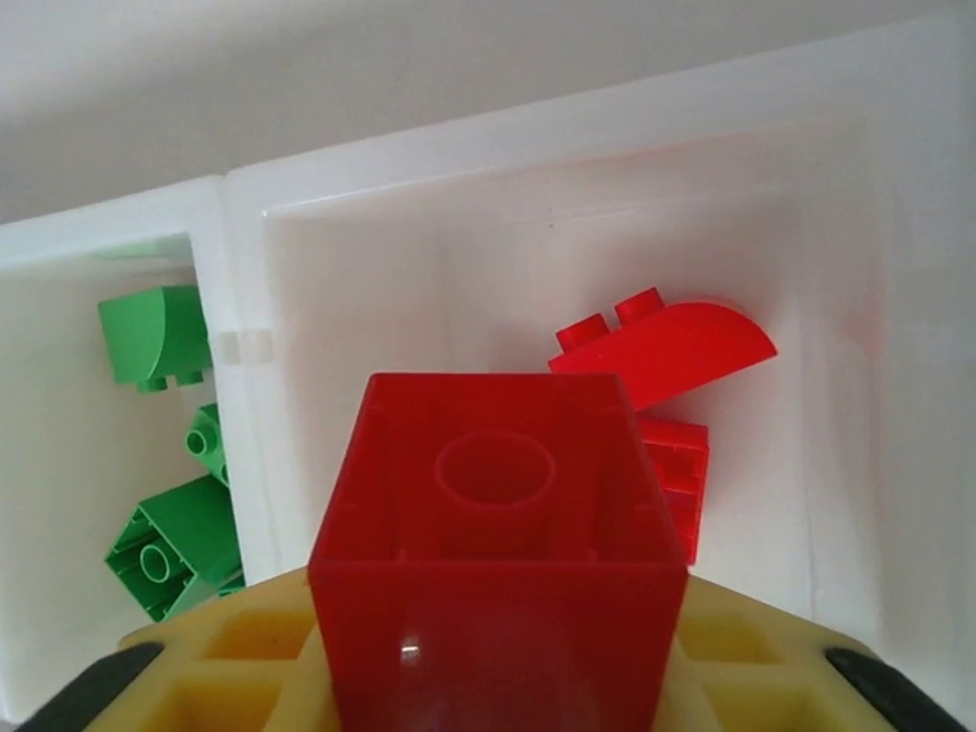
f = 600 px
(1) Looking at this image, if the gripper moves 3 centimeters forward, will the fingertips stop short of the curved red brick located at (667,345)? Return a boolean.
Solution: True
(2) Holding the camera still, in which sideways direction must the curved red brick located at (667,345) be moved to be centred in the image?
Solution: Left.
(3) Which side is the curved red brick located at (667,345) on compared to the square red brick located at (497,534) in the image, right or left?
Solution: Right.
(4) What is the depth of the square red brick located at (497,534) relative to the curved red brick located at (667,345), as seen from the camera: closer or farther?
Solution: Closer.
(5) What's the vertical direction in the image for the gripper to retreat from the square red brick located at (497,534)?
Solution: Down.
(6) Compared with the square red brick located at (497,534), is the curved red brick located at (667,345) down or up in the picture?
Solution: Up.
